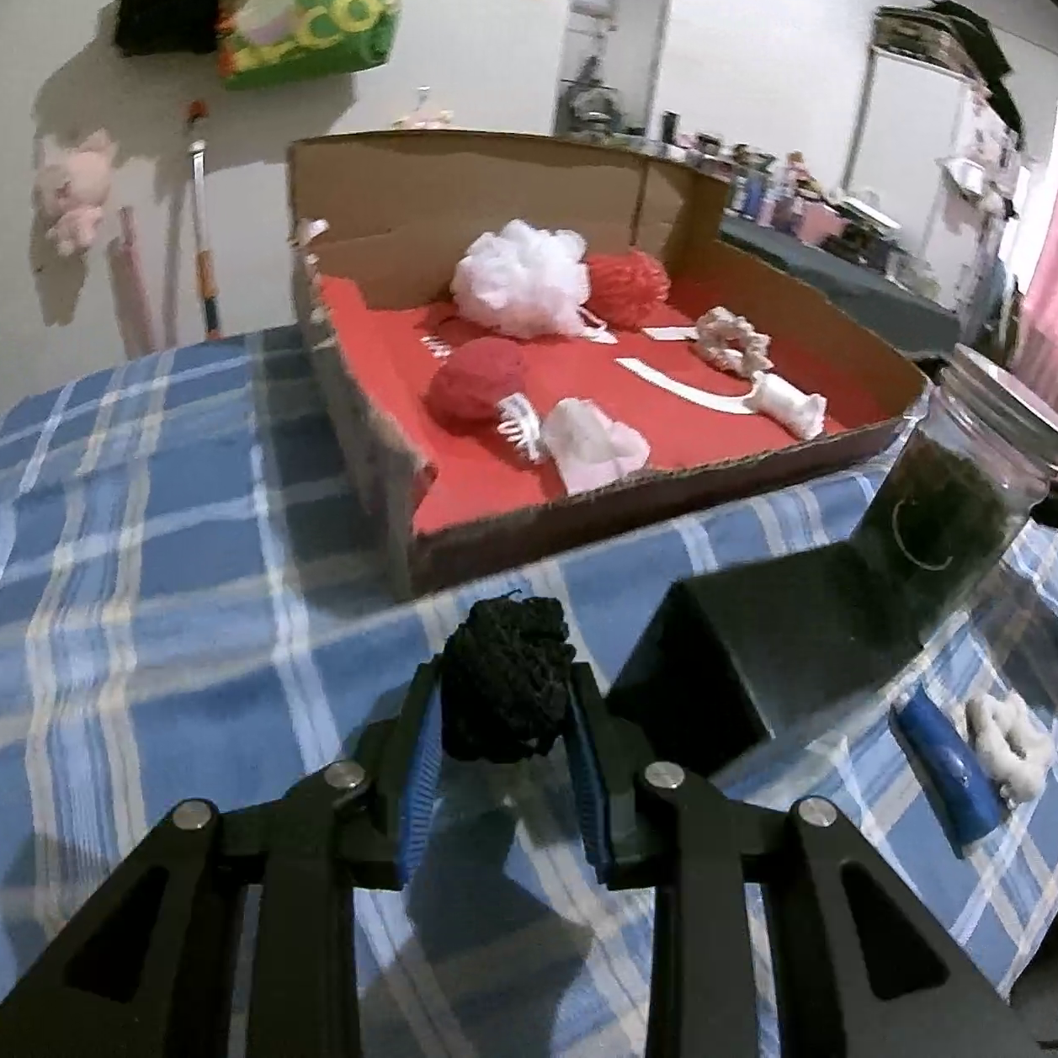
If someone blew on the black box seen at (754, 629) from the side facing away from the middle of the photo, which way would it drift in the image, right or left?
left
Cropping away the upper part of the picture bit by bit, which of the red knitted ball seen at (476, 381) or the black knitted ball seen at (507, 678) is the last to remain?
the black knitted ball
